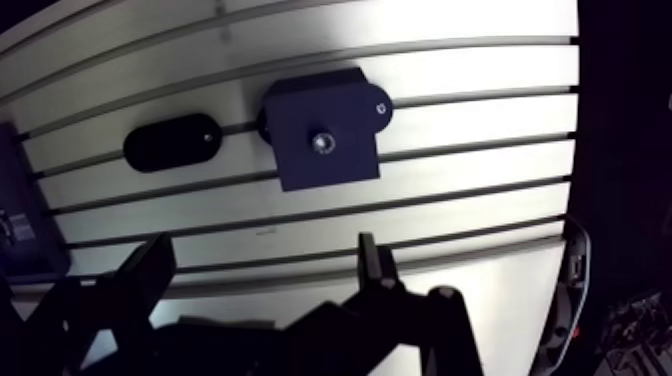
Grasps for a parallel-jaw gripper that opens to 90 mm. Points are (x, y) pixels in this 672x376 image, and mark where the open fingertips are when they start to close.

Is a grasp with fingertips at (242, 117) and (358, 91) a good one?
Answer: No

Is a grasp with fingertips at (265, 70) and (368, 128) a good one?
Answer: No

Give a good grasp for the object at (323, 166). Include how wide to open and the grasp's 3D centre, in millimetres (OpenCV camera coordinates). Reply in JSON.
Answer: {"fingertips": [[266, 137], [381, 120]], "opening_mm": 90, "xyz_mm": [-7, -53, 290]}

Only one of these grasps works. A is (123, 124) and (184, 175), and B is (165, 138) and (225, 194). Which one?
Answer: A

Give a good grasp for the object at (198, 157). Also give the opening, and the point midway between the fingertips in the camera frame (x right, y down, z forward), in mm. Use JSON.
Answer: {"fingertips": [[144, 102], [181, 184]], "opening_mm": 89, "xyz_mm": [-161, -51, 337]}

